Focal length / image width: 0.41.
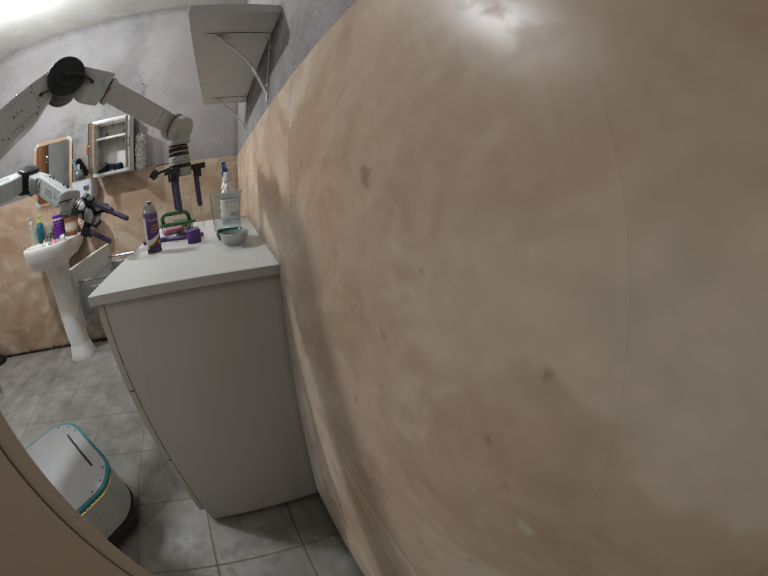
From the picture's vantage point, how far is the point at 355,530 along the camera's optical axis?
21.15 inches

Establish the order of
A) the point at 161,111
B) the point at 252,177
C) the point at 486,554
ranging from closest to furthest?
1. the point at 486,554
2. the point at 161,111
3. the point at 252,177

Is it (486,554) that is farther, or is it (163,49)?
(163,49)

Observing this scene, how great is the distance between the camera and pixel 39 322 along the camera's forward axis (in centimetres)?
134.3

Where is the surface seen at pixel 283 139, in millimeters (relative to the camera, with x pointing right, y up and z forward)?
(-173, 255, 475)

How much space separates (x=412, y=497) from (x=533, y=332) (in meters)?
0.226

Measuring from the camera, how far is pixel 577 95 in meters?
0.080

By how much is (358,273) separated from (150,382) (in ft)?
2.090

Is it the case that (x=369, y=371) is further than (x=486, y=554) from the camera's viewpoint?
Yes

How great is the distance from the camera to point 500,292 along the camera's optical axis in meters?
0.133

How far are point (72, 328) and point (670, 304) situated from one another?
8.574ft

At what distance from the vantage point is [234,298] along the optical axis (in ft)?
2.010

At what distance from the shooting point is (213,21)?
42.2 centimetres

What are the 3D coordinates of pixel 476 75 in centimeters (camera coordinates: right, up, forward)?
(4.3, 9.8, 11.6)

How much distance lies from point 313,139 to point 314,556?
1.081m

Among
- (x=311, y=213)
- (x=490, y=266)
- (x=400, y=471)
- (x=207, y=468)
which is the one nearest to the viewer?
(x=490, y=266)

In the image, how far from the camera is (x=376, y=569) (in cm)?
47.1

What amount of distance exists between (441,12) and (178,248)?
0.925 meters

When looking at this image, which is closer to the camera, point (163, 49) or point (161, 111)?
point (161, 111)

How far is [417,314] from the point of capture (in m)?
0.197

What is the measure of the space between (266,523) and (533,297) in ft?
3.725

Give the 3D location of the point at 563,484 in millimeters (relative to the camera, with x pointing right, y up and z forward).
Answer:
(82, -90, 106)

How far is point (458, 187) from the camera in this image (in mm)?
145
